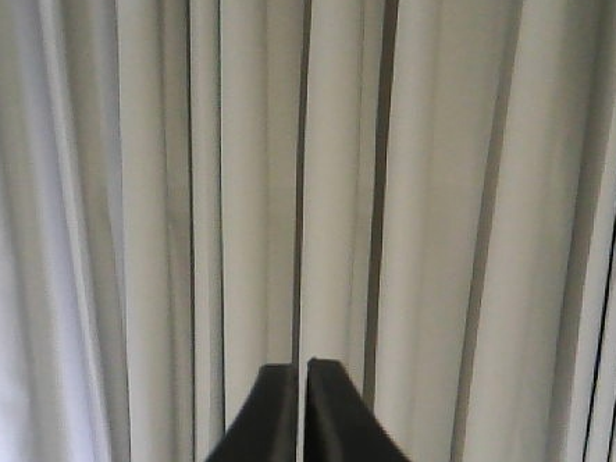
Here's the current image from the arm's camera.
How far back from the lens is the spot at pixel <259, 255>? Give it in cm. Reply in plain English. About 93.5 centimeters.
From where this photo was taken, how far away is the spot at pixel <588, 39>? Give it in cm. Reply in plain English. Depth: 89.4 centimeters.
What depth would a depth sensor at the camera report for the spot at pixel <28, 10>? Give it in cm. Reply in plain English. The depth is 84.5 centimeters.
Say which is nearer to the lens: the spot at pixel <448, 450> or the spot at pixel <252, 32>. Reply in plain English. Going with the spot at pixel <252, 32>.
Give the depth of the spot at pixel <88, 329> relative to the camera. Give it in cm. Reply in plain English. Around 93.5 centimeters.
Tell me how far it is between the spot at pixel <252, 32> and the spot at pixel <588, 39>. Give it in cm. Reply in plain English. Roughly 43.0 centimeters.
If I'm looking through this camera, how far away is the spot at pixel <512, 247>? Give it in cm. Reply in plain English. The depth is 95.9 centimeters.
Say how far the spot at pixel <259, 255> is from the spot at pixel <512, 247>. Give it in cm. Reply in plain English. About 35.1 centimeters.
